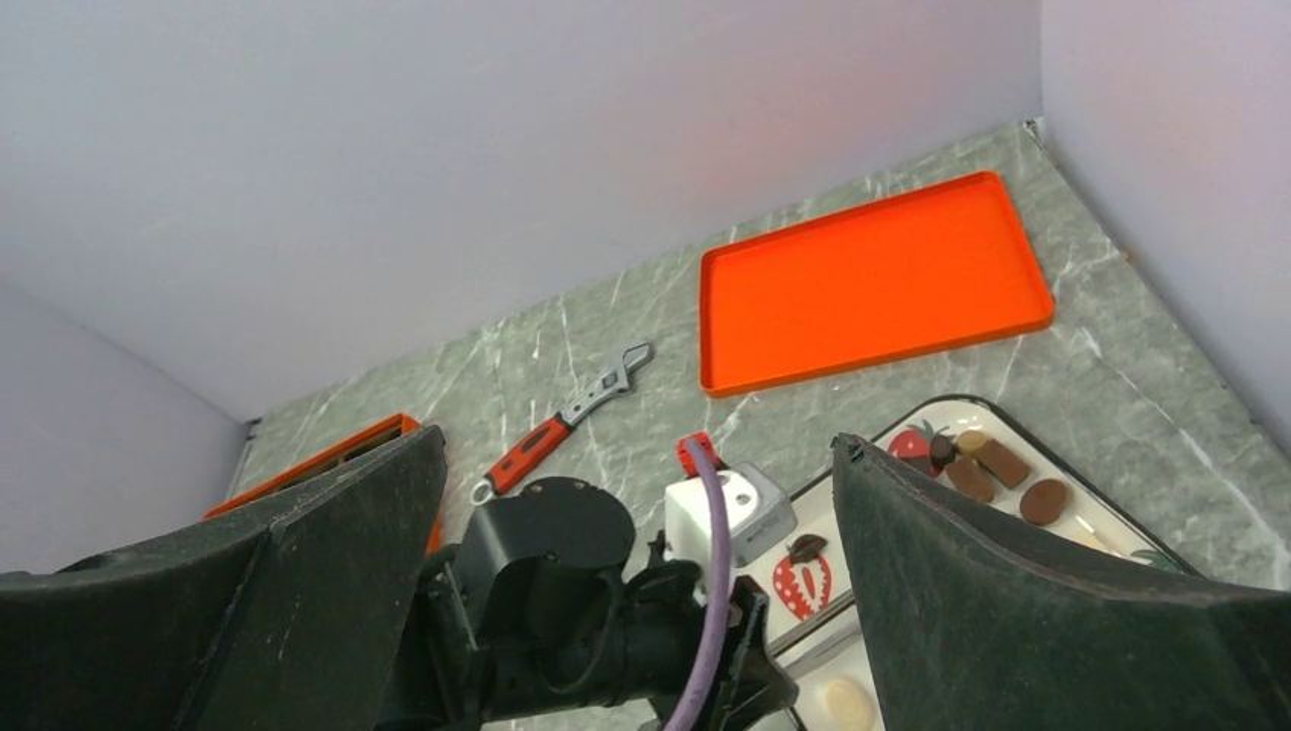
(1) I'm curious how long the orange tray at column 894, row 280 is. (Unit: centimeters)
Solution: Estimated 32.5 centimeters.
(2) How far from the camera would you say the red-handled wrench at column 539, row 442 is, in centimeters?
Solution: Around 71.1 centimeters.
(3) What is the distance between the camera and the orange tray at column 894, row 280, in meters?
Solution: That's 0.651 meters.
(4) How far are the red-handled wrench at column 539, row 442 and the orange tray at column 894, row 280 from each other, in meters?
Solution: ~0.402 meters
